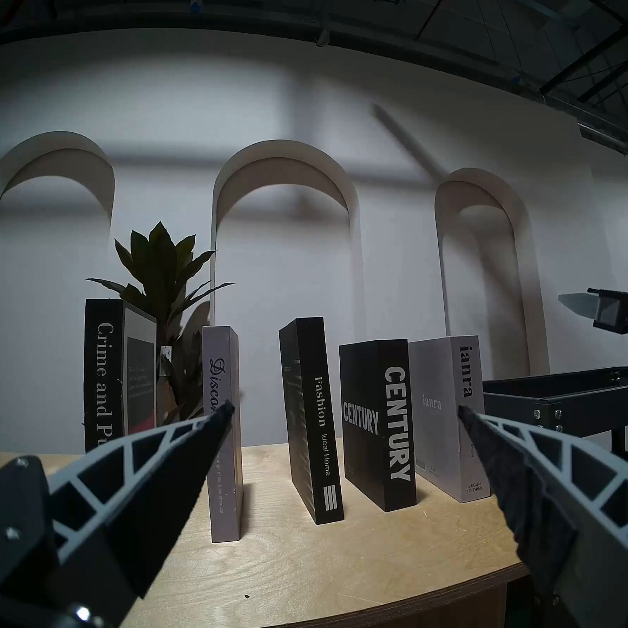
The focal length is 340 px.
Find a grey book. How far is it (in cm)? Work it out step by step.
Pixel: (218, 340)
Endpoints: (219, 326), (226, 541)
Size in the image = √((226 - 219)² + (541 - 326)²) = 215 px
Physical size ≈ 23.9 cm
Depth = focal length · physical size / size in the image = 340 · 23.9 / 215 = 37.8 cm
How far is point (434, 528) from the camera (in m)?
0.37
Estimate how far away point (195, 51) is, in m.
1.77
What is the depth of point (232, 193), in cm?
191.9
